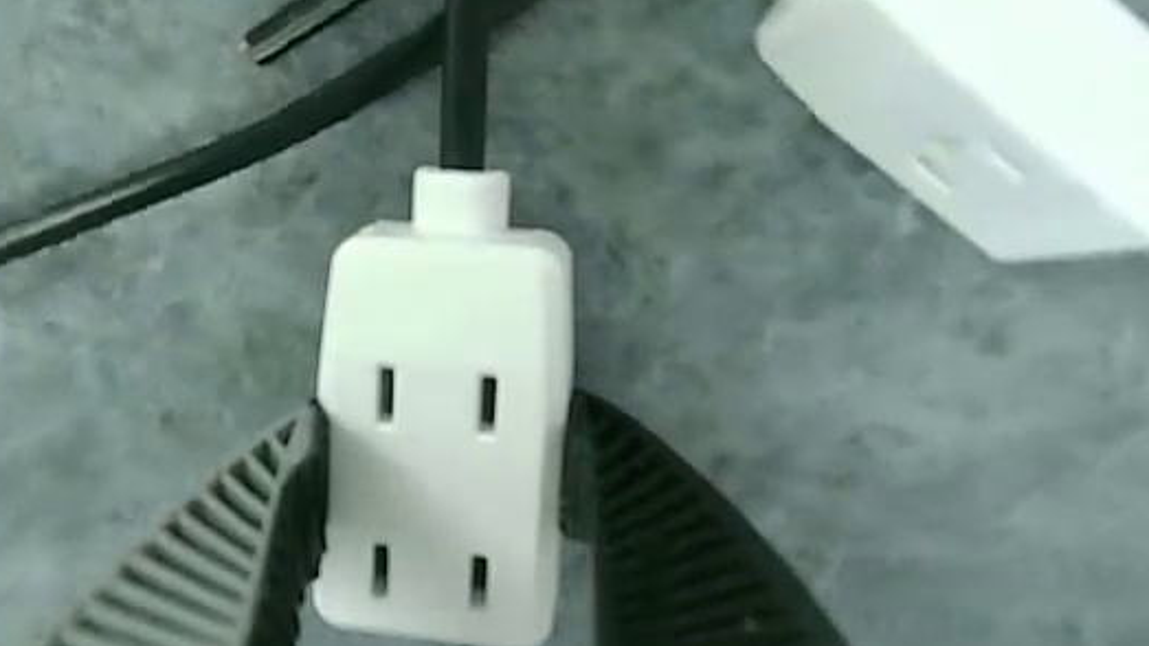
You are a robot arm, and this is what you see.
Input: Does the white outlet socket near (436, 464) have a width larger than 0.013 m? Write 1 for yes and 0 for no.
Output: 1
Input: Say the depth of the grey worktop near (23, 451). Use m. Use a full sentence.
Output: The grey worktop near (23, 451) has a depth from the camera of 0.135 m.
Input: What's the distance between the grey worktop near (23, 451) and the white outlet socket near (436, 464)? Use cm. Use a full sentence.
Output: Taking depth into account, the grey worktop near (23, 451) and the white outlet socket near (436, 464) are 6.0 cm apart.
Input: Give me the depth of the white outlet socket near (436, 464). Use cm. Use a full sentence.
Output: The white outlet socket near (436, 464) sits 11.5 cm from the camera.
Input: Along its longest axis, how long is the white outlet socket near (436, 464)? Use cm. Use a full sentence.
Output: Judging from the image, the white outlet socket near (436, 464) is about 5.6 cm long.
